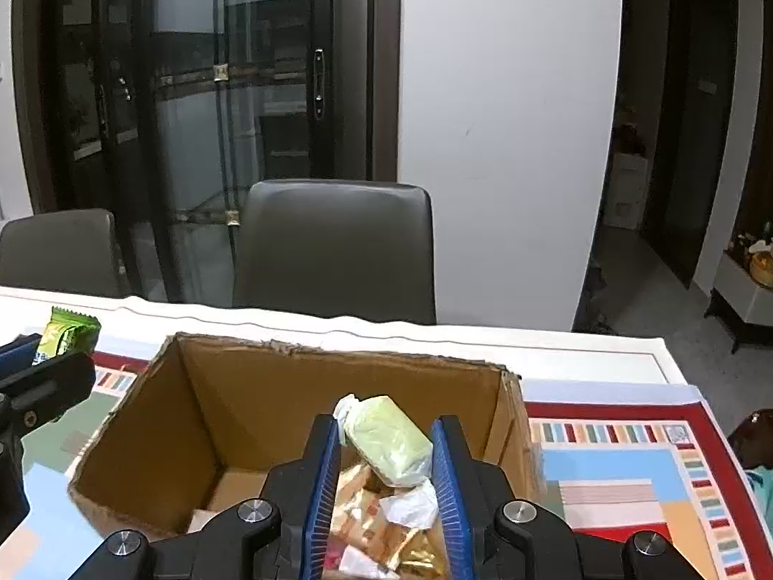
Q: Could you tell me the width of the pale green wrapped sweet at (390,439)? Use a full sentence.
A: Side to side, the width of the pale green wrapped sweet at (390,439) is about 17 millimeters.
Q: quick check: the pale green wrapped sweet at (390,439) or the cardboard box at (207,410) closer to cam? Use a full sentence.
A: Checking the pale green wrapped sweet at (390,439) against the cardboard box at (207,410), the one with less depth is the pale green wrapped sweet.
